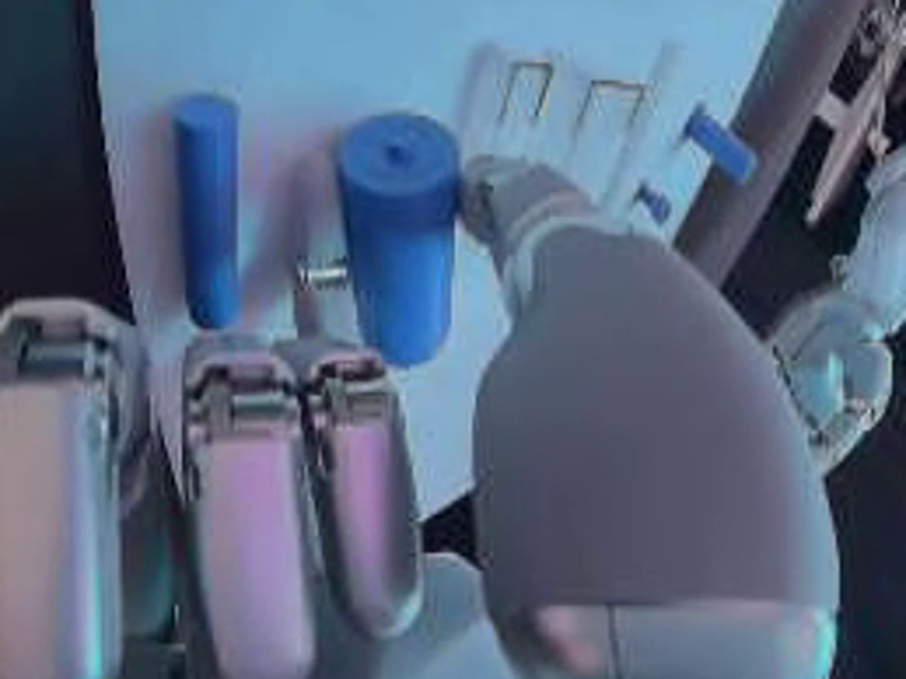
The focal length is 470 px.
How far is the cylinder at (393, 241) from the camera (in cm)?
13.4
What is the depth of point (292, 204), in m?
0.135
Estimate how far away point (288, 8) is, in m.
0.103
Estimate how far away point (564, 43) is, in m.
0.165
